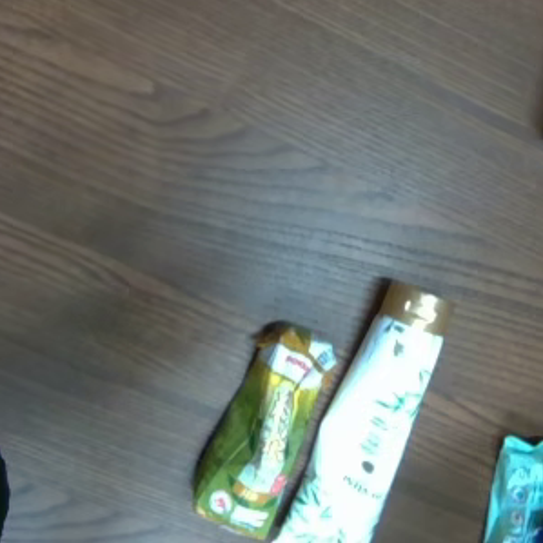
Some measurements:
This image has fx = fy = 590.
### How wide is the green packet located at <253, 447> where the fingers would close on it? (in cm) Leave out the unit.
5.7

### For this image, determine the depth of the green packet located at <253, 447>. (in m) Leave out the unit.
0.385

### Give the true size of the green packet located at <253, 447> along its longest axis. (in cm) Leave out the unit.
13.7

